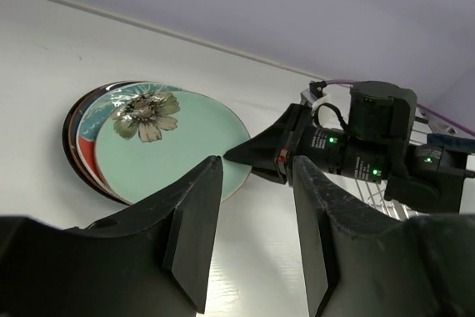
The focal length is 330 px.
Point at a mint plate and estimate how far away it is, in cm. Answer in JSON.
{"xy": [167, 151], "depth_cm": 45.0}
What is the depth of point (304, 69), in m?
0.88
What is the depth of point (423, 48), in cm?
89.4
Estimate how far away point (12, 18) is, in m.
0.53
